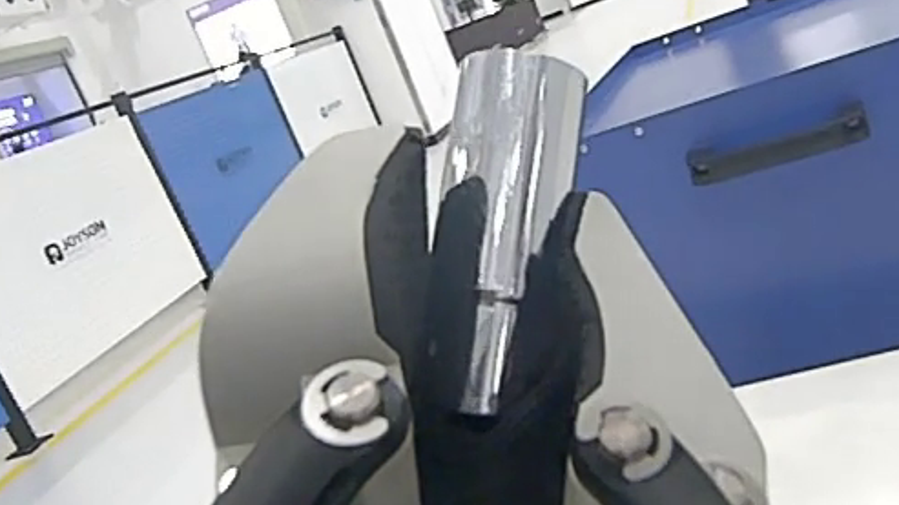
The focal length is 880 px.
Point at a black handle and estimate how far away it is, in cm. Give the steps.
Pixel: (715, 164)
Opposite edges: (689, 173), (869, 118)
Size in the image = sqrt((869 - 689)**2 + (173 - 118)**2) = 188 px
Actual size ~ 14.1 cm
Depth = focal length * actual size / size in the image = 880 * 14.1 / 188 = 66.0 cm
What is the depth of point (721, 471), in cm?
9.2
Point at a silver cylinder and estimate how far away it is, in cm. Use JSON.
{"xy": [520, 104], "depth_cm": 12.4}
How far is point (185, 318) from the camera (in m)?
4.42
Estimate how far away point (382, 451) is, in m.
0.08
